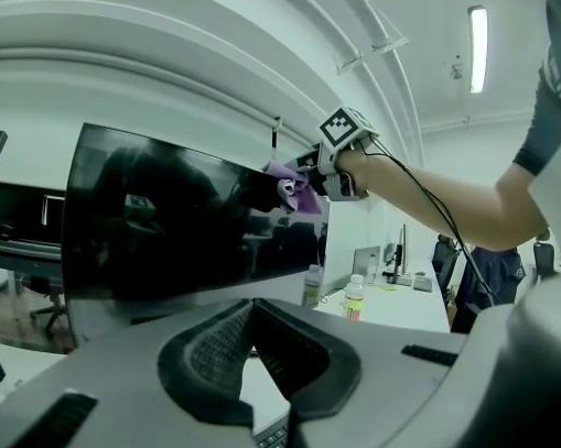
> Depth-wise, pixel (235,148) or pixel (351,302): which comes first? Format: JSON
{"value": "pixel (351,302)"}
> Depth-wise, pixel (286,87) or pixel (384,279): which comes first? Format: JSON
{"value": "pixel (286,87)"}
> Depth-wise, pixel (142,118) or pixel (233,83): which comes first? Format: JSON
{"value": "pixel (142,118)"}
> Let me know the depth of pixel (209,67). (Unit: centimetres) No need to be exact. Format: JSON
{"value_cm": 53}
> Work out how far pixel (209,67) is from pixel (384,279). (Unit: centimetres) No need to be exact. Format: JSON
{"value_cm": 187}
